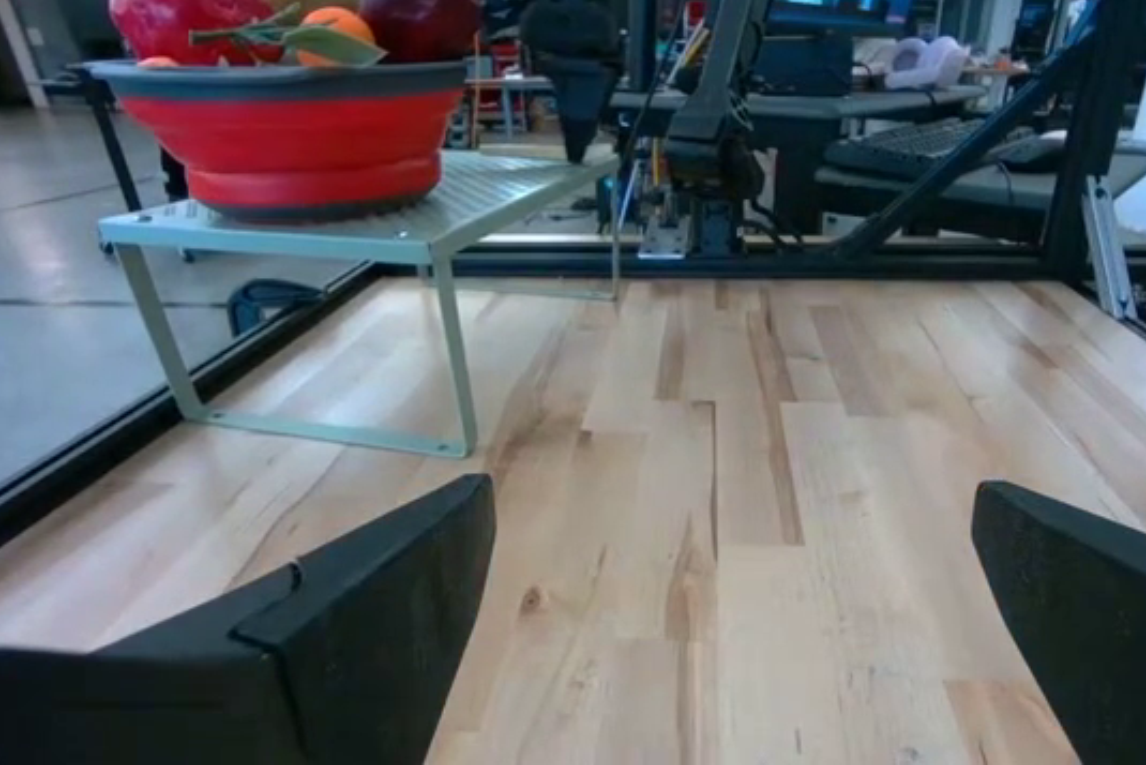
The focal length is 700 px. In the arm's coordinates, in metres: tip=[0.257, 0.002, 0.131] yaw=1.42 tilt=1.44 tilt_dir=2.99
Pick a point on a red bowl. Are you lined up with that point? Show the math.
Red bowl: at (305, 144)
Where the gripper would land if it went straight down: below the picture
Error right in the picture ≈ -0.222 m
Error up in the picture ≈ 0.324 m
Picture right, in the arm's axes = (cos(yaw), sin(yaw)) = (cos(1.42), sin(1.42)) = (0.150, 0.989)
Picture up, in the arm's axes = (-sin(yaw), cos(yaw)) = (-0.989, 0.150)
Move = error right × picture right + error up × picture up = -0.222 × (0.150, 0.989) + 0.324 × (-0.989, 0.150) = (-0.354, -0.171) m
Target = tip + move = (0.257, 0.002) + (-0.354, -0.171) = (-0.097, -0.169) m
Distance to move = √((-0.354)² + (-0.171)²) = 0.393 m
Lined up (within 0.02 m)? 0.393 ≥ 0.02, so no
